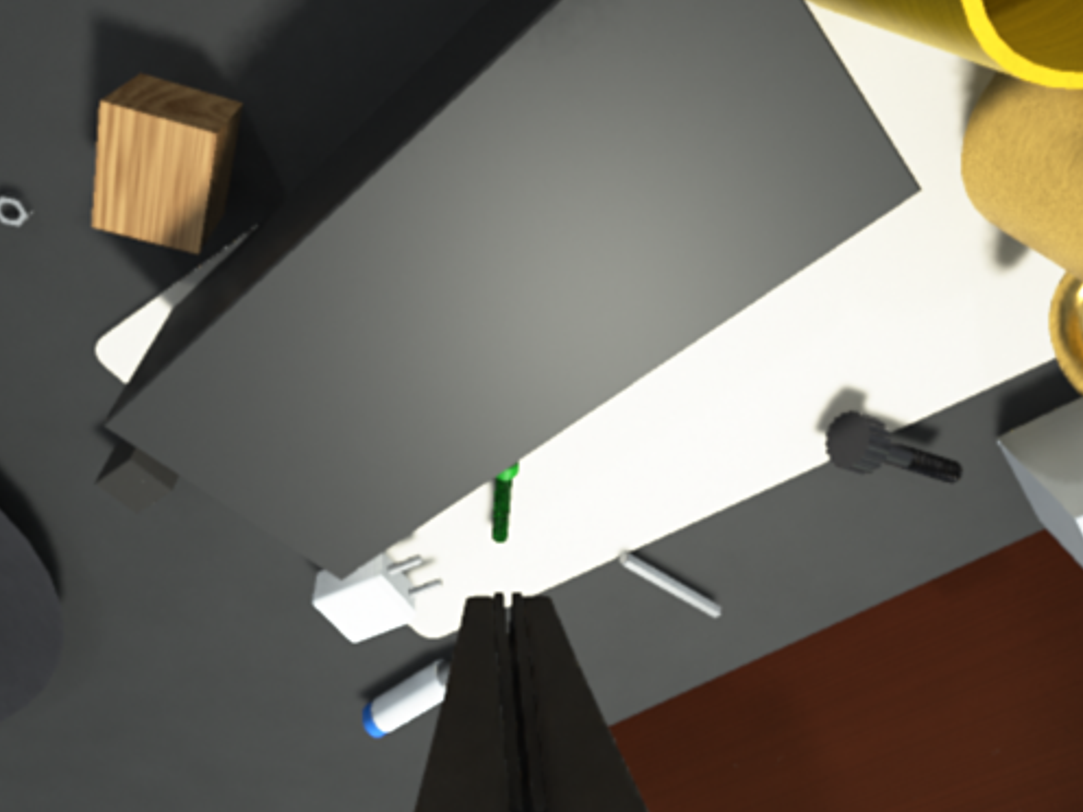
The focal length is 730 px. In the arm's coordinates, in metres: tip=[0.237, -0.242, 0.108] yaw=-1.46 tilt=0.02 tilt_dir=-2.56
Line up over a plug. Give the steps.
Plug: at (372, 596)
Where the gripper would land: (477, 308)
Error right in the picture ~ -0.041 m
Error up in the picture ~ -0.182 m
Picture right, in the arm's axes = (cos(yaw), sin(yaw)) = (cos(-1.46), sin(-1.46)) = (0.111, -0.994)
Picture up, in the arm's axes = (-sin(yaw), cos(yaw)) = (0.994, 0.111)
Move = error right * picture right + error up * picture up = -0.041 * (0.111, -0.994) + (-0.182) * (0.994, 0.111) = (-0.185, 0.021) m
Target = tip + move = (0.237, -0.242) + (-0.185, 0.021) = (0.052, -0.221) m
Length of the move = sqrt((-0.185)**2 + 0.021**2) = 0.186 m
Lined up already (within 0.02 m)? 0.186 >= 0.02, so no
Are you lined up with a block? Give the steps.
Block: at (164, 162)
Where the gripper would land: (477, 308)
Error right in the picture ~ -0.090 m
Error up in the picture ~ 0.028 m
Picture right, in the arm's axes = (cos(yaw), sin(yaw)) = (cos(-1.46), sin(-1.46)) = (0.111, -0.994)
Picture up, in the arm's axes = (-sin(yaw), cos(yaw)) = (0.994, 0.111)
Move = error right * picture right + error up * picture up = -0.090 * (0.111, -0.994) + 0.028 * (0.994, 0.111) = (0.018, 0.093) m
Target = tip + move = (0.237, -0.242) + (0.018, 0.093) = (0.255, -0.149) m
Length of the move = sqrt(0.018**2 + 0.093**2) = 0.095 m
Lined up (within 0.02 m)? 0.095 >= 0.02, so no
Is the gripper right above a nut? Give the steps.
Nut: at (7, 212)
Where the gripper would land: (477, 308)
Error right in the picture ~ -0.160 m
Error up in the picture ~ -0.001 m
Picture right, in the arm's axes = (cos(yaw), sin(yaw)) = (cos(-1.46), sin(-1.46)) = (0.111, -0.994)
Picture up, in the arm's axes = (-sin(yaw), cos(yaw)) = (0.994, 0.111)
Move = error right * picture right + error up * picture up = -0.160 * (0.111, -0.994) + (-0.001) * (0.994, 0.111) = (-0.019, 0.159) m
Target = tip + move = (0.237, -0.242) + (-0.019, 0.159) = (0.218, -0.083) m
Length of the move = sqrt((-0.019)**2 + 0.159**2) = 0.160 m
Lined up (within 0.02 m)? 0.160 >= 0.02, so no
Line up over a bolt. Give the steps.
Bolt: at (503, 503)
Where the gripper would land: (477, 308)
Error right in the picture ~ 0.017 m
Error up in the picture ~ -0.133 m
Picture right, in the arm's axes = (cos(yaw), sin(yaw)) = (cos(-1.46), sin(-1.46)) = (0.111, -0.994)
Picture up, in the arm's axes = (-sin(yaw), cos(yaw)) = (0.994, 0.111)
Move = error right * picture right + error up * picture up = 0.017 * (0.111, -0.994) + (-0.133) * (0.994, 0.111) = (-0.130, -0.032) m
Target = tip + move = (0.237, -0.242) + (-0.130, -0.032) = (0.107, -0.274) m
Length of the move = sqrt((-0.130)**2 + (-0.032)**2) = 0.134 m
Lined up already (within 0.02 m)? 0.134 >= 0.02, so no
